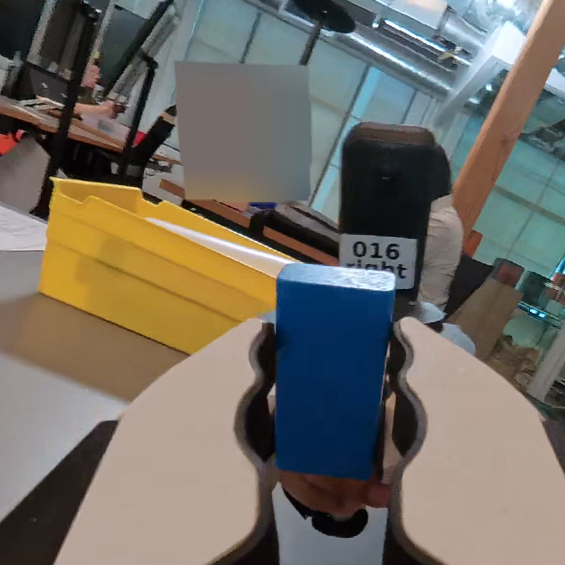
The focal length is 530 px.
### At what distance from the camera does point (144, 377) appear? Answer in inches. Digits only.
16.6

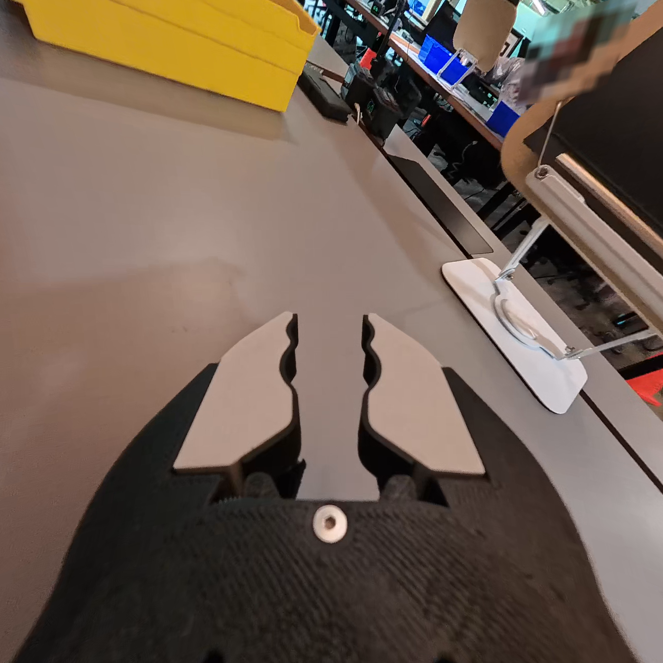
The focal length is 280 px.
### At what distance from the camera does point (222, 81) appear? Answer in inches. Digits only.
13.5

